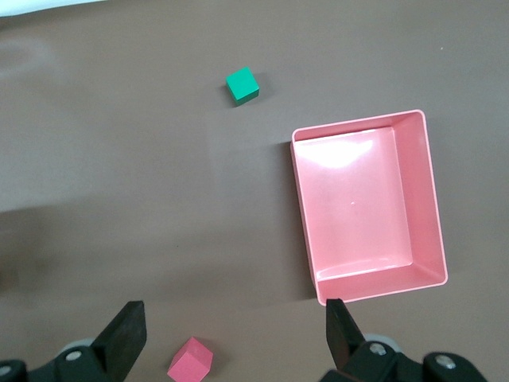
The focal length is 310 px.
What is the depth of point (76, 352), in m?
0.10
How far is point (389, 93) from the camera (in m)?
0.64
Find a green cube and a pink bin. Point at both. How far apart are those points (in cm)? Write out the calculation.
Green cube: pixel (244, 89), depth: about 58.8 cm
Pink bin: pixel (364, 171), depth: about 64.4 cm
Gap in the image plane: about 29.3 cm
Depth gap = 64.4 - 58.8 = 5.6 cm
Straight-line distance = sqrt(gap in the image plane^2 + depth gap^2) = sqrt(29.3^2 + 5.6^2) = 29.8 cm
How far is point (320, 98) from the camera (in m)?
0.64
